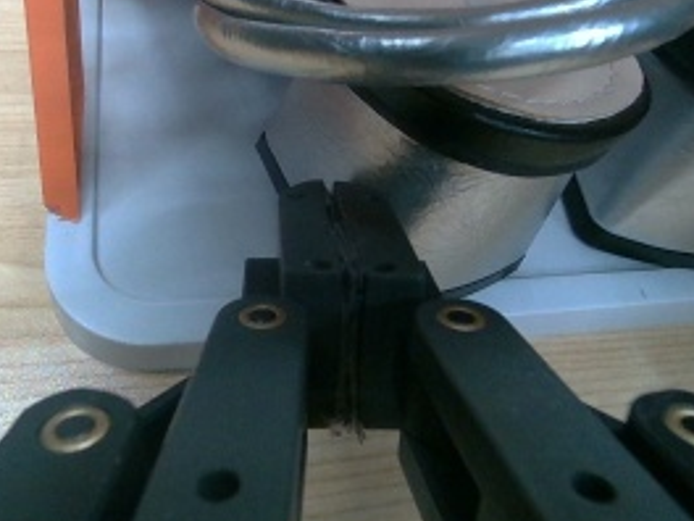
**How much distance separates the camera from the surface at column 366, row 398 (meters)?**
About 0.083 m from the camera.

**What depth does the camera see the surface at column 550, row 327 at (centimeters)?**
The camera is 13.9 cm from the surface at column 550, row 327.

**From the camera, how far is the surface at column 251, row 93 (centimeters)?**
It's about 14.7 cm away.

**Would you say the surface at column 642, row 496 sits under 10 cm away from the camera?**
yep

